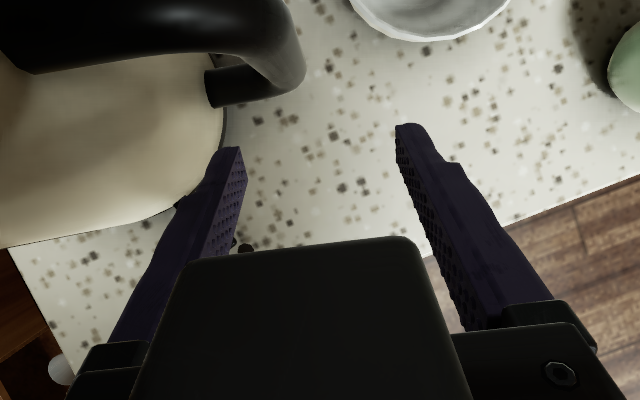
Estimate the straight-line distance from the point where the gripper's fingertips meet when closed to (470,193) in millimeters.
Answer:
73

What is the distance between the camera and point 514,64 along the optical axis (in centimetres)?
28.5

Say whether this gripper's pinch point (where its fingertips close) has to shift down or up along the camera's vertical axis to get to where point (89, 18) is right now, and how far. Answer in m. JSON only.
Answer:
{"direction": "up", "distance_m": 0.024}

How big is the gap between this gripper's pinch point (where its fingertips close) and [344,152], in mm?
127

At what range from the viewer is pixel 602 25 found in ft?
0.927

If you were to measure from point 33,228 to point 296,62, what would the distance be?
0.120 metres

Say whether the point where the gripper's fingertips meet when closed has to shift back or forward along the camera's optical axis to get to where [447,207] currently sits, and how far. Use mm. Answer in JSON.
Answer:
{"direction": "back", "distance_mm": 59}

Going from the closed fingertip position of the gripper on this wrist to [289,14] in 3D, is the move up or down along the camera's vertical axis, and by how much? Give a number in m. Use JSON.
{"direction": "up", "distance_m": 0.041}

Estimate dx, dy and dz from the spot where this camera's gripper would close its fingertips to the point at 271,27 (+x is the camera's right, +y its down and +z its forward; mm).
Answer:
(-14, -32, -50)

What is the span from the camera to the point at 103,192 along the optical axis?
0.546ft

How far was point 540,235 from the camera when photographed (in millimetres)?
1195

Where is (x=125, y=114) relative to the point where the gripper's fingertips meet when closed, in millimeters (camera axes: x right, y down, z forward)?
(-76, -14, -11)

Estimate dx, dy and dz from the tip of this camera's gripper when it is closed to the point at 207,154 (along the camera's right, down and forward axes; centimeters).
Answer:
(-7.2, -1.0, 8.9)

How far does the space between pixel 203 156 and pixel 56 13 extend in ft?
0.513

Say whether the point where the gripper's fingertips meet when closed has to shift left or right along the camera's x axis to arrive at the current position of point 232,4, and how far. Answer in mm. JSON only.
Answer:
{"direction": "left", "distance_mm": 23}

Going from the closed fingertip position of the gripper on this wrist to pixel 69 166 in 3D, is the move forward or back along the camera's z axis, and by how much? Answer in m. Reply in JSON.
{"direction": "back", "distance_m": 0.032}

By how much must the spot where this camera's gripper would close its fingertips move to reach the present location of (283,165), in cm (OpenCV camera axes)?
(-2.7, -0.6, 12.5)

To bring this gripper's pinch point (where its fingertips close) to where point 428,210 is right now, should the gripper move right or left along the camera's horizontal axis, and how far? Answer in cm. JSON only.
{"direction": "right", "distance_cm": 3.2}

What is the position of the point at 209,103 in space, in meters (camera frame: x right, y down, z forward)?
(-0.068, -0.059, 0.242)

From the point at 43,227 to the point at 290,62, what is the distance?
0.377ft
